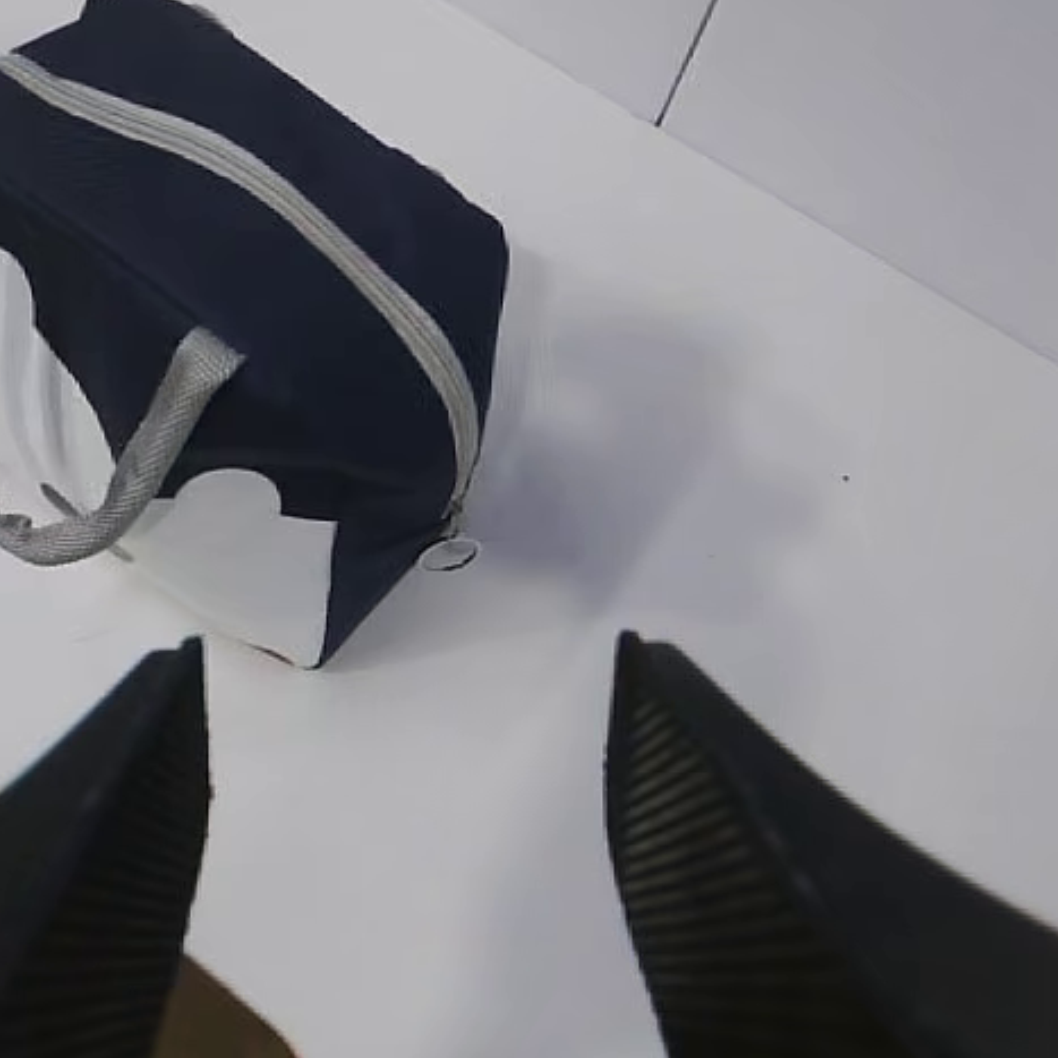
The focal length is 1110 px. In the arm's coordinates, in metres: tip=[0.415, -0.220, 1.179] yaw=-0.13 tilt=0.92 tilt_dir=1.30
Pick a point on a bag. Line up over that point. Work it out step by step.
Bag: at (257, 270)
Spot straight below the gripper: (211, 971)
Gap right in the image ≈ -0.011 m (as if seen from straight overhead; perspective puts the point's pixel right of the landing spot)
Gap up in the image ≈ 0.191 m
Image right, in the arm's axes = (cos(yaw), sin(yaw)) = (cos(-0.13), sin(-0.13)) = (0.992, -0.130)
Image up, in the arm's axes = (-sin(yaw), cos(yaw)) = (0.130, 0.992)
Move = gap right × image right + gap up × image up = -0.011 × (0.992, -0.130) + 0.191 × (0.130, 0.992) = (0.014, 0.191) m
Target = tip + move = (0.415, -0.220) + (0.014, 0.191) = (0.429, -0.029) m
Distance to move = √(0.014² + 0.191²) = 0.192 m
Lined up already (within 0.02 m)? 0.192 ≥ 0.02, so no
